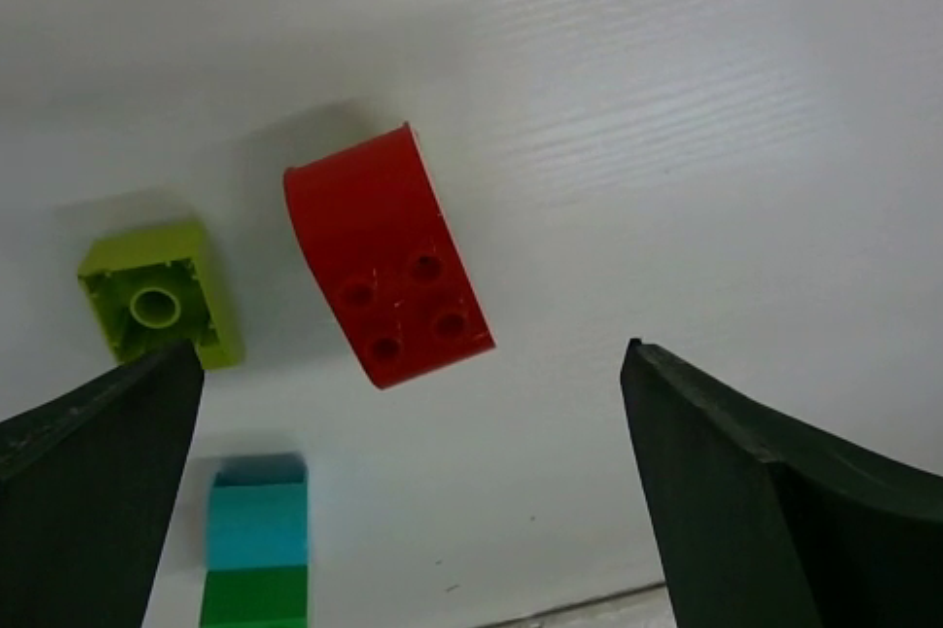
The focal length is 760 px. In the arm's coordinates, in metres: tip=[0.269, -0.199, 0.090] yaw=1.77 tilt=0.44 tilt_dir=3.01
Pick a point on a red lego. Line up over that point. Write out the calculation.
Red lego: at (364, 210)
Spot straight below the gripper: (395, 294)
Offset right in the picture: about -0.005 m
Offset up in the picture: about 0.019 m
Picture right, in the arm's axes = (cos(yaw), sin(yaw)) = (cos(1.77), sin(1.77)) = (-0.198, 0.980)
Picture up, in the arm's axes = (-sin(yaw), cos(yaw)) = (-0.980, -0.198)
Move = offset right * picture right + offset up * picture up = -0.005 * (-0.198, 0.980) + 0.019 * (-0.980, -0.198) = (-0.018, -0.009) m
Goal = tip + move = (0.269, -0.199) + (-0.018, -0.009) = (0.251, -0.208) m
Length of the move = sqrt((-0.018)^2 + (-0.009)^2) = 0.02012 m
Lined up before moving (within 0.02 m)? 0.02012 >= 0.02, so no
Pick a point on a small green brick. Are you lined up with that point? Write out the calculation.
Small green brick: at (251, 625)
Spot straight below the gripper: (395, 294)
Offset right in the picture: about -0.046 m
Offset up in the picture: about -0.111 m
Picture right, in the arm's axes = (cos(yaw), sin(yaw)) = (cos(1.77), sin(1.77)) = (-0.198, 0.980)
Picture up, in the arm's axes = (-sin(yaw), cos(yaw)) = (-0.980, -0.198)
Move = offset right * picture right + offset up * picture up = -0.046 * (-0.198, 0.980) + (-0.111) * (-0.980, -0.198) = (0.118, -0.023) m
Goal = tip + move = (0.269, -0.199) + (0.118, -0.023) = (0.387, -0.222) m
Length of the move = sqrt(0.118^2 + (-0.023)^2) = 0.120 m
Lined up (within 0.02 m)? 0.120 >= 0.02, so no
